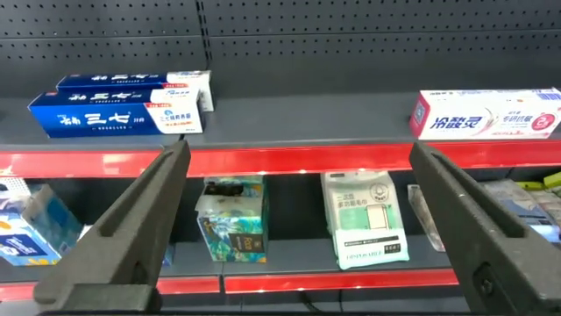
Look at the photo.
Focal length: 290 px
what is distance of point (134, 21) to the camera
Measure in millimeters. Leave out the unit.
569

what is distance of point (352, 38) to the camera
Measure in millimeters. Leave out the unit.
601

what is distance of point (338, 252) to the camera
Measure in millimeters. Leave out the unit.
688

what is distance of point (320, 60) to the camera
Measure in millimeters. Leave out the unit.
619

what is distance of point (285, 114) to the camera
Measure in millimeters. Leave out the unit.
472

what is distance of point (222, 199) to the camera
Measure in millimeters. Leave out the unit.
596

